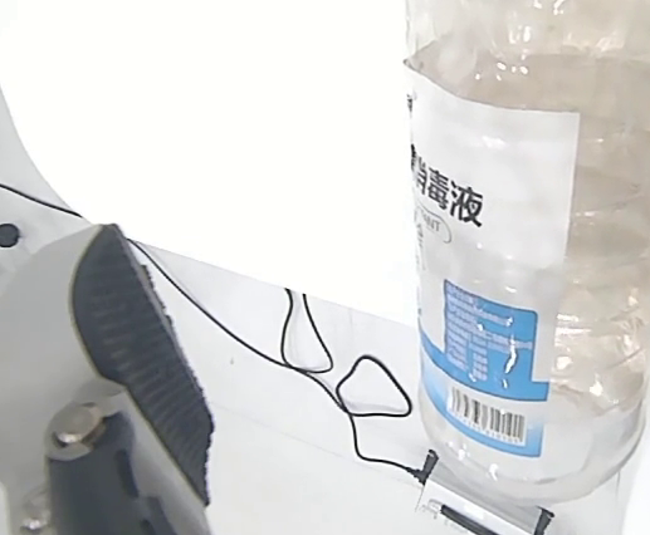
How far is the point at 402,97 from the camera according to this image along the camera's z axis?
187mm

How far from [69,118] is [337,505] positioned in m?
1.44

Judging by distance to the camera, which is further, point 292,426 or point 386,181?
point 292,426

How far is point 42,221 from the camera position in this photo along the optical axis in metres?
1.58

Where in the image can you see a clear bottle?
[563, 131]

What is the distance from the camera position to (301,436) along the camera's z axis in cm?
147.9

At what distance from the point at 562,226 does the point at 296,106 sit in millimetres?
130

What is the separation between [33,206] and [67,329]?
5.307ft

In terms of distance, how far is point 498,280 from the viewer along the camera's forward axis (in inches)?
4.47

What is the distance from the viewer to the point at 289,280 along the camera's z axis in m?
0.27

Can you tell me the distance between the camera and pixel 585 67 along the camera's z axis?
0.09 m

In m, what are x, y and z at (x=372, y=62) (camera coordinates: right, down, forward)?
(0.015, -0.064, 0.186)

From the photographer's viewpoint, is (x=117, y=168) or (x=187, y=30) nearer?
(x=187, y=30)

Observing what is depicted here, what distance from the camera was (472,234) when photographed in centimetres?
11.2

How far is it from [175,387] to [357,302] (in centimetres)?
14.4

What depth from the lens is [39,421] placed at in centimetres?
9.4

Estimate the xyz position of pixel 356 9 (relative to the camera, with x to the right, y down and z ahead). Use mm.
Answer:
(9, -78, 179)

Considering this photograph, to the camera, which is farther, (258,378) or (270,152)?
(258,378)
